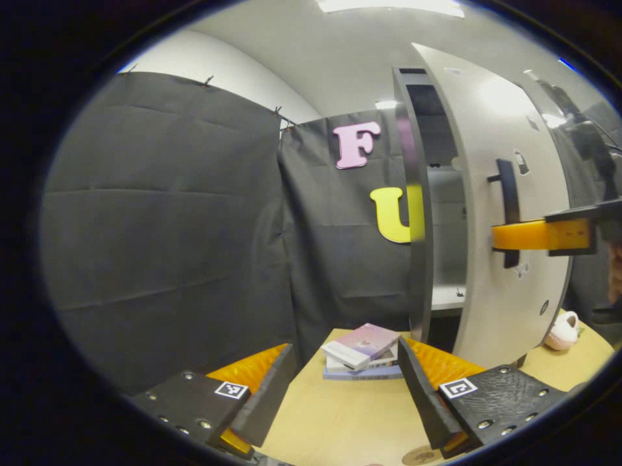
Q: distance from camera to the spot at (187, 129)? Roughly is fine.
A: Around 661 millimetres.
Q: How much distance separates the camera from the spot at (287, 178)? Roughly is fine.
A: Around 1187 millimetres.
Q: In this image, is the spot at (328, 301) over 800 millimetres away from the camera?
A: Yes.
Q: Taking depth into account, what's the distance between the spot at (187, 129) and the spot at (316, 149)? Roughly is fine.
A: Around 767 millimetres.
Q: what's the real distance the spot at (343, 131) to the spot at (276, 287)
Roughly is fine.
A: Around 1103 millimetres.
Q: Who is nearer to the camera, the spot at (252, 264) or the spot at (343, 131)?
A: The spot at (252, 264).
